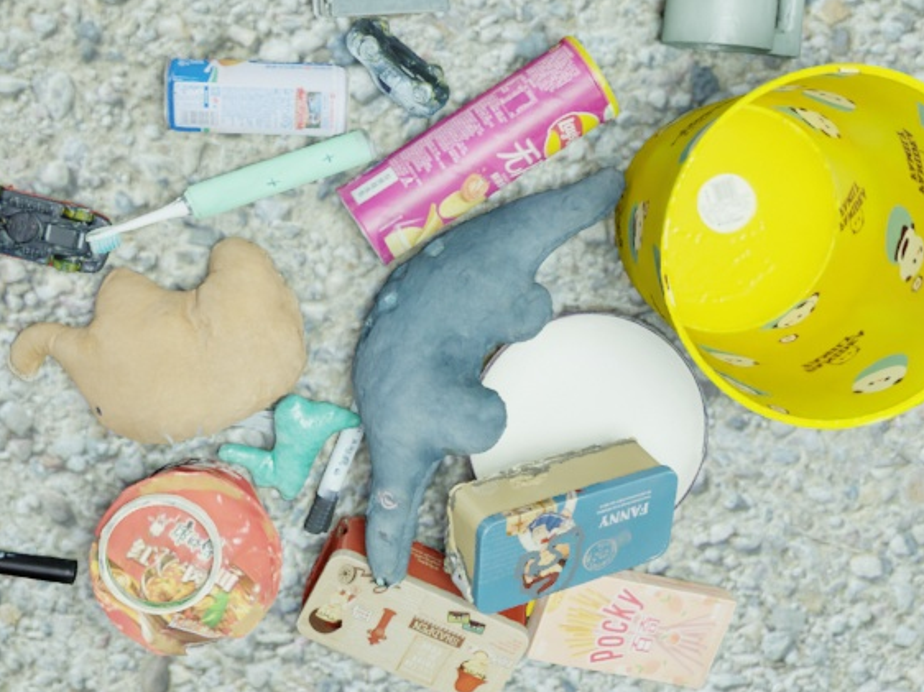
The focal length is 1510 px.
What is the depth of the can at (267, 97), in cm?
111.0
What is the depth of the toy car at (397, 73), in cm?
112.4
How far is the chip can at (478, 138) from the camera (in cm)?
112.5
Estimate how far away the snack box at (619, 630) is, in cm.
120.6
